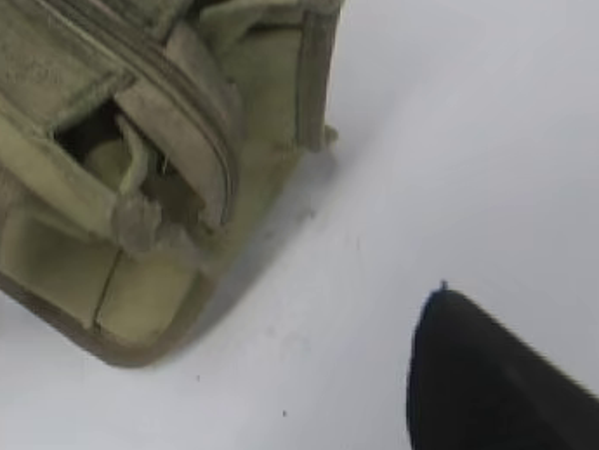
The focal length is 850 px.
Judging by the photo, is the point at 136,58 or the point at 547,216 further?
the point at 547,216

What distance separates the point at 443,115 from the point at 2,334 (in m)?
0.244

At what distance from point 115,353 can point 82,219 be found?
155 mm

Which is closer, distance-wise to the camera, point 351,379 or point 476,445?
point 476,445

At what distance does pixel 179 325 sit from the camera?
0.375 m

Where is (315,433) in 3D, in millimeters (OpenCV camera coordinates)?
(6, 92, 383)

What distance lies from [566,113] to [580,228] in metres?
0.062

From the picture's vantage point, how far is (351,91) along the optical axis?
1.466ft

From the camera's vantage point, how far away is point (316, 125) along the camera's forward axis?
1.057 ft

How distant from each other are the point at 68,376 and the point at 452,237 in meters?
0.193

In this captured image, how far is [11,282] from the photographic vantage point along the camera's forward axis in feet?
1.240

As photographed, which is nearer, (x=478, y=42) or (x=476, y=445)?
(x=476, y=445)

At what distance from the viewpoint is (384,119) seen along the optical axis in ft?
1.450

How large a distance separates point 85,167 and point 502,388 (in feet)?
0.586

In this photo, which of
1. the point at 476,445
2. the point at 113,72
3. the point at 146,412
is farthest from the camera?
the point at 146,412

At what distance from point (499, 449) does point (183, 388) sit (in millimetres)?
304

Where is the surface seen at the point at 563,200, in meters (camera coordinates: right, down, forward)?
(0.127, -0.012, 0.431)

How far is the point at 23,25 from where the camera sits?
0.238 meters

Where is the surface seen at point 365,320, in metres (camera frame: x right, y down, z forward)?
(0.030, 0.044, 0.403)

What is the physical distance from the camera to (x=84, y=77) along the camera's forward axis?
0.771ft

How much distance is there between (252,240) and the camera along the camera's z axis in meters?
0.413

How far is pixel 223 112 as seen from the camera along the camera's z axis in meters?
0.262

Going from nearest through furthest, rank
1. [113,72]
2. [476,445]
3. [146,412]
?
1. [476,445]
2. [113,72]
3. [146,412]
